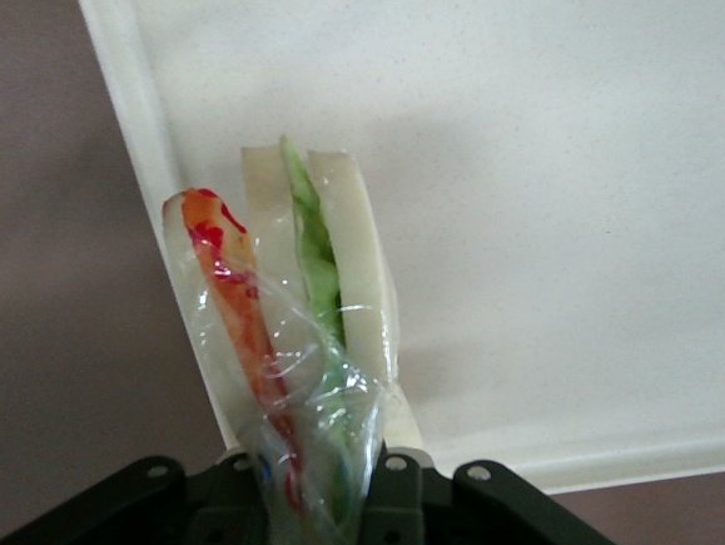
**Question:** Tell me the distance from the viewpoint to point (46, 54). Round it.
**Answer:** 16 cm or so.

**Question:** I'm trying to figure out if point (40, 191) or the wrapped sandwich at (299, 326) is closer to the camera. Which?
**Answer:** The nearer one is the wrapped sandwich at (299, 326).

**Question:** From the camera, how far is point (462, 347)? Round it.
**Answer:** That's 20 cm.

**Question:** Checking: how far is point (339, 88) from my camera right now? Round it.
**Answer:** About 16 cm.

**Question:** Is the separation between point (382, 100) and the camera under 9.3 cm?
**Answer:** no

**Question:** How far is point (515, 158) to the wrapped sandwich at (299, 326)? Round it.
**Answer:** Roughly 10 cm in a straight line.

